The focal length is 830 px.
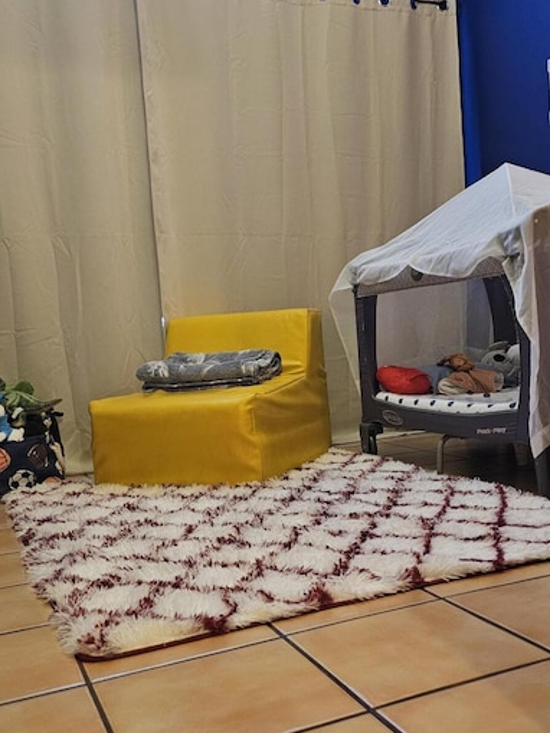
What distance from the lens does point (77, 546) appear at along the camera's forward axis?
217cm

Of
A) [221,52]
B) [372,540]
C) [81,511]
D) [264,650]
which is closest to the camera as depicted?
[264,650]

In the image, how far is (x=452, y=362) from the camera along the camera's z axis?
3069mm

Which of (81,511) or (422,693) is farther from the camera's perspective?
(81,511)

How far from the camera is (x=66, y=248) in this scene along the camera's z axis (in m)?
3.68

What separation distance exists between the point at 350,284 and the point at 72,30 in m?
1.65

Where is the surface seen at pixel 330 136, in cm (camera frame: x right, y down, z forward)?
(27, -112, 402)

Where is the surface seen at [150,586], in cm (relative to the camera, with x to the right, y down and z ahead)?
(-26, 46, 176)

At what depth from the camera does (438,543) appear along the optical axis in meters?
1.90

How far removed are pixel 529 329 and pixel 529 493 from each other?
0.50m

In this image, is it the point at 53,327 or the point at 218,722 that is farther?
the point at 53,327

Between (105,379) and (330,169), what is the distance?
146 cm

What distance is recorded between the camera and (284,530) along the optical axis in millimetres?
2142

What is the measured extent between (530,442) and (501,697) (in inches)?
47.9

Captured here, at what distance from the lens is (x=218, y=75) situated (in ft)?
12.7

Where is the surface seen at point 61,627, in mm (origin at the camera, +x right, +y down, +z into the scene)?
(-394, 484, 1563)

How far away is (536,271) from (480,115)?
2236mm

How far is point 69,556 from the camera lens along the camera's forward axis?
2067mm

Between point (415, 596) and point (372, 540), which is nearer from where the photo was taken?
point (415, 596)

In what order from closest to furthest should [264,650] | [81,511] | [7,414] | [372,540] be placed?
[264,650] → [372,540] → [81,511] → [7,414]

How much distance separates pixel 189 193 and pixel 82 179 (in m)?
0.46

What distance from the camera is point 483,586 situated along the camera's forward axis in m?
1.64

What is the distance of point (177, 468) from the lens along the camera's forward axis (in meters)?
2.91
